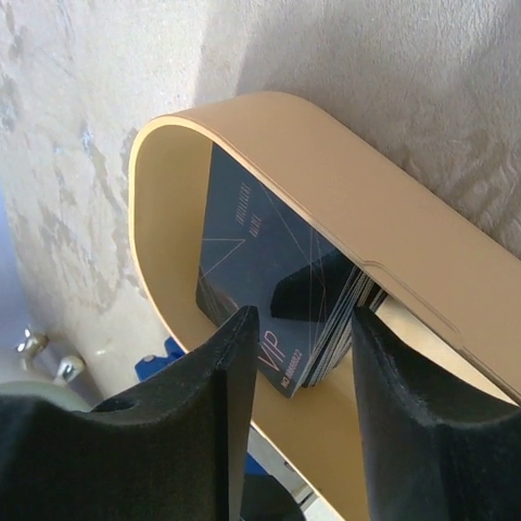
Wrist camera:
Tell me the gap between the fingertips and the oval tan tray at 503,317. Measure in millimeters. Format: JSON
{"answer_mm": 65}
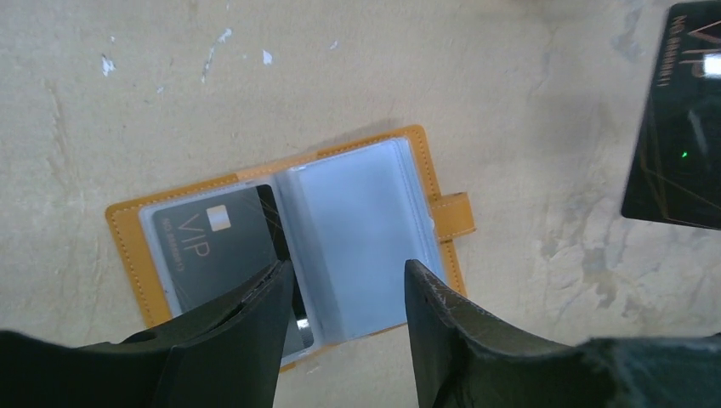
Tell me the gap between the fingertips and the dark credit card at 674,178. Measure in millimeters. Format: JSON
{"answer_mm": 139}
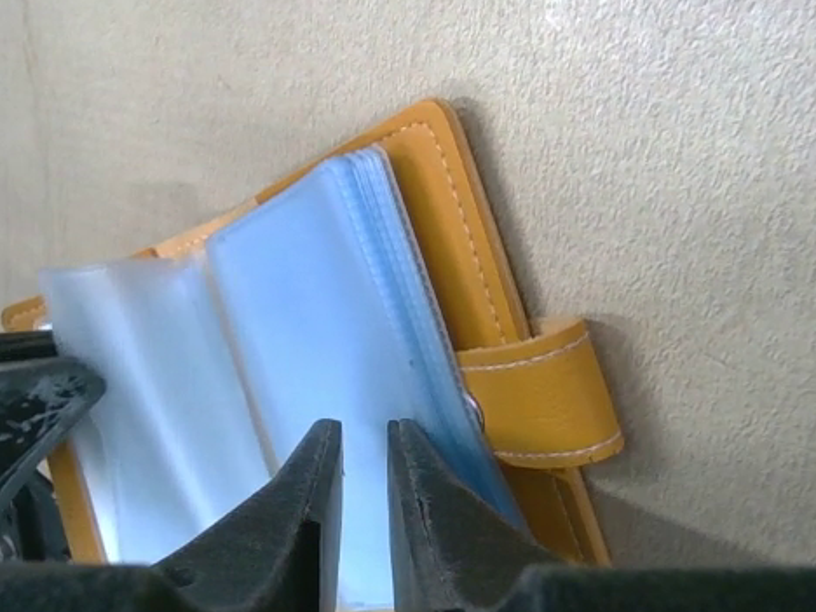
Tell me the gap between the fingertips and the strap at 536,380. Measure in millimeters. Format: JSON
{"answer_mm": 42}
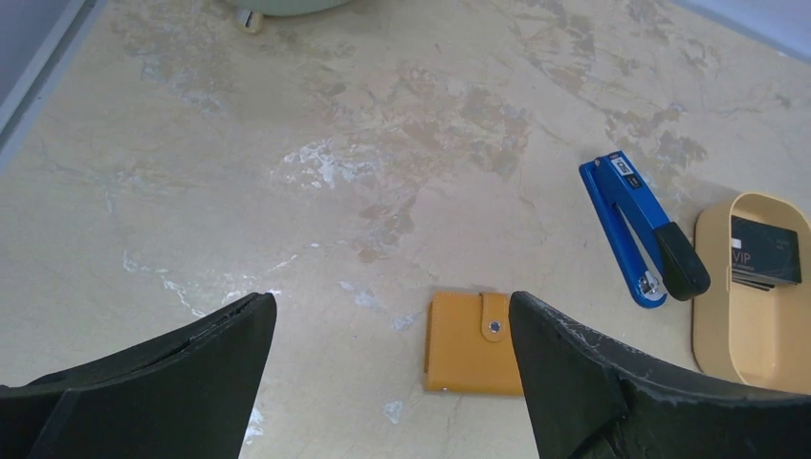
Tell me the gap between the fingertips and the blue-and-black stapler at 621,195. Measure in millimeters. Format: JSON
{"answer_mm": 305}
